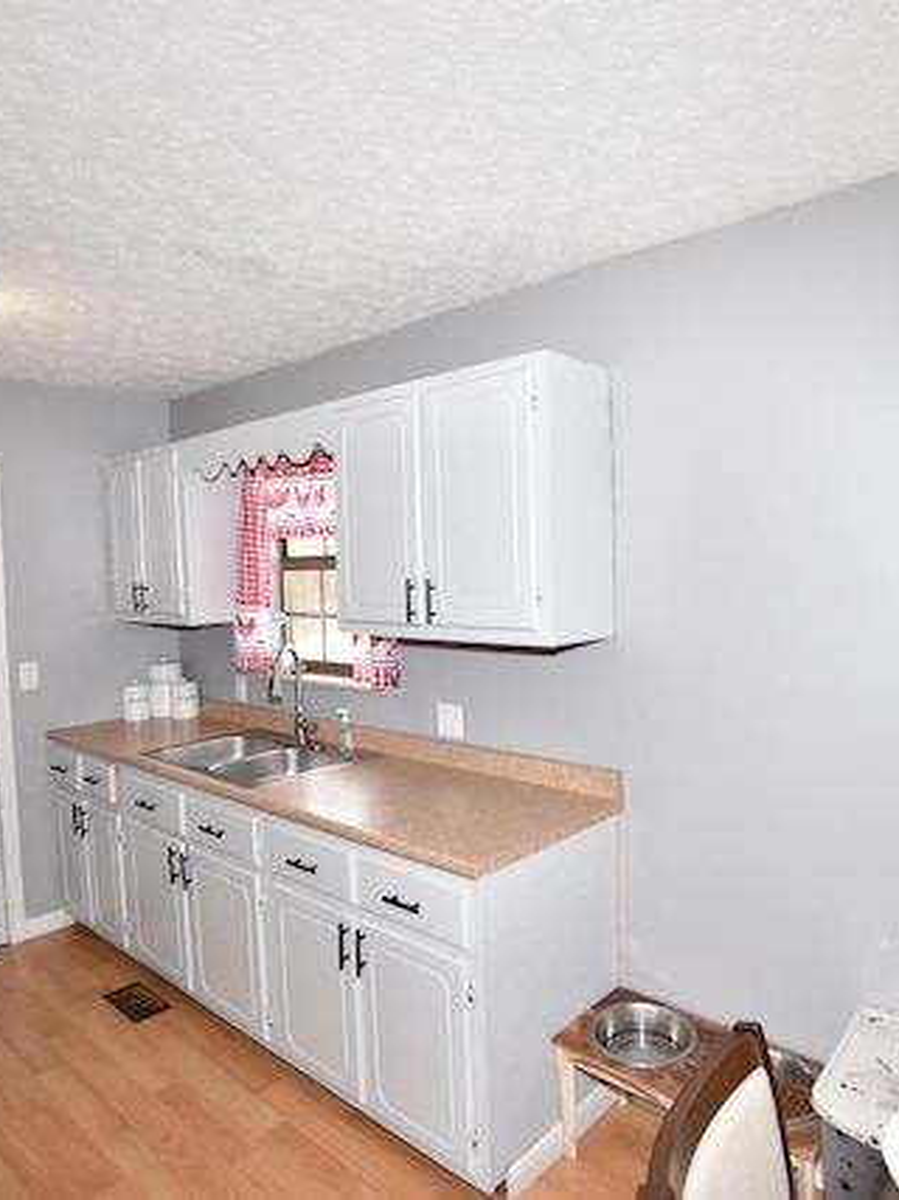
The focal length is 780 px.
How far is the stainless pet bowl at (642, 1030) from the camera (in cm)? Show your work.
Edges: (587, 1034), (698, 1034)
Actual span ≈ 30.1 cm
Span in the image = 698 − 587 = 111 px
Depth = focal length × actual span / span in the image = 780 × 30.1 / 111 = 211.5 cm
